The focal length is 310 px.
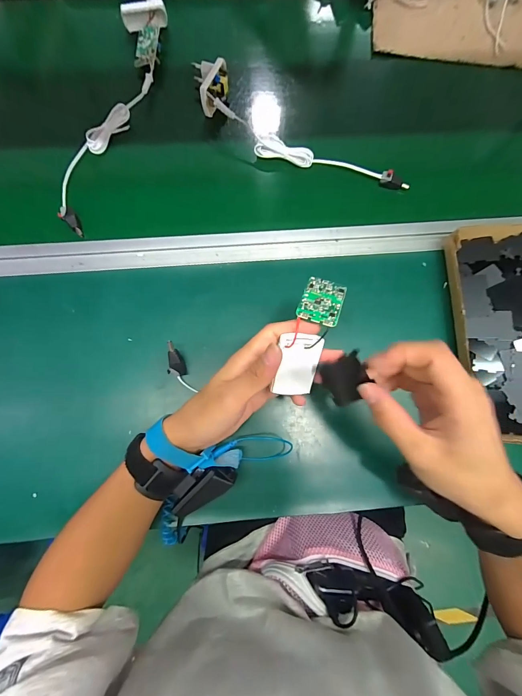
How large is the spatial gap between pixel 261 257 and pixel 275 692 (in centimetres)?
41.2

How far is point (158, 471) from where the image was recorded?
263 mm

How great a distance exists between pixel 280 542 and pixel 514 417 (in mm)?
329

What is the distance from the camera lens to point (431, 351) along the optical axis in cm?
18.8

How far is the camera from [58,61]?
698mm

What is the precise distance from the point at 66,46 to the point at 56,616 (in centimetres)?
103.7

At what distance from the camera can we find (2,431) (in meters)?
0.426

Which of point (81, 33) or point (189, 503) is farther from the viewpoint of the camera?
point (81, 33)

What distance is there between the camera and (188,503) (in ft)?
0.979

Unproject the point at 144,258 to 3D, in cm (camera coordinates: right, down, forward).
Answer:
(-14.7, -11.2, 39.2)

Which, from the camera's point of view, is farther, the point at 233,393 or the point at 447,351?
the point at 233,393

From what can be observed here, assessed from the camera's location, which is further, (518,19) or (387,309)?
(518,19)

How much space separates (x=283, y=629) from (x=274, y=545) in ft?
0.371

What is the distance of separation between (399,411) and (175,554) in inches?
44.37

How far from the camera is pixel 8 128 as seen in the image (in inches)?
27.21

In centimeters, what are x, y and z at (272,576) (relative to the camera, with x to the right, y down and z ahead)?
(1.4, 27.3, 37.2)

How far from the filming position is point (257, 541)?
0.448 metres

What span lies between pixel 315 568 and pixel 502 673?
175 mm

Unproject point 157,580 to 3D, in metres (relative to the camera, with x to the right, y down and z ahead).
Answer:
(-0.332, 0.746, 0.999)

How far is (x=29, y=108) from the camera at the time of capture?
0.699m

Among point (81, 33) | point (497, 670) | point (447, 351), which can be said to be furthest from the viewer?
point (81, 33)

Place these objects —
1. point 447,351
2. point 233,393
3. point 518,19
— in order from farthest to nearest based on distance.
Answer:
point 518,19 > point 233,393 > point 447,351

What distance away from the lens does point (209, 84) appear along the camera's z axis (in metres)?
0.410
